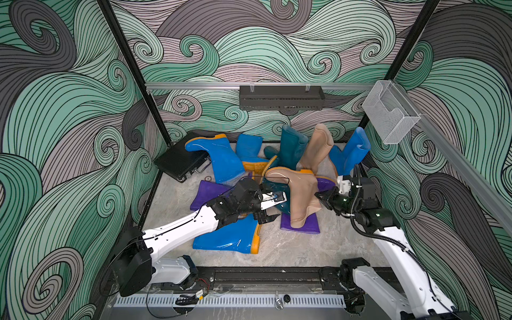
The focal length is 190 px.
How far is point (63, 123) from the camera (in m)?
0.576
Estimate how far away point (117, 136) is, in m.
0.808
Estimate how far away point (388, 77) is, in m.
0.930
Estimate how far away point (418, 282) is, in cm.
41.3
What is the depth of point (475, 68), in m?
0.591
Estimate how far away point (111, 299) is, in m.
0.710
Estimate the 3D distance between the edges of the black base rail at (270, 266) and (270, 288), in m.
0.077
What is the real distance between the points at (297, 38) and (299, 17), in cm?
7.2
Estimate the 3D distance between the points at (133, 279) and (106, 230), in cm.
47.3
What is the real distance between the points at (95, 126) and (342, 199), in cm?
90.3
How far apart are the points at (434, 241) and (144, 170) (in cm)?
130.1
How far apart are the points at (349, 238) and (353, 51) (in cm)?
83.1
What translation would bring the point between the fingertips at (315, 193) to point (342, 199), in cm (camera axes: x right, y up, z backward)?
5.0, 0.3, 12.4
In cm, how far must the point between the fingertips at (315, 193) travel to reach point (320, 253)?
26.5
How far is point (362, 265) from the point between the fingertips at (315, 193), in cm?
27.4
